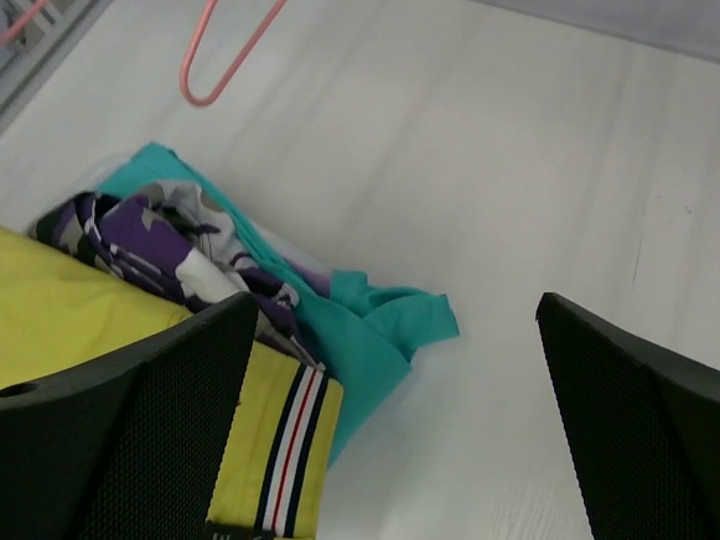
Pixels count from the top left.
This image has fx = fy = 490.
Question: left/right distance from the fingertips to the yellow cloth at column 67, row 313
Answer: Best guess: 209 mm to the left.

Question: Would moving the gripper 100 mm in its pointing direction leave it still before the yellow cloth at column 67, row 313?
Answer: No

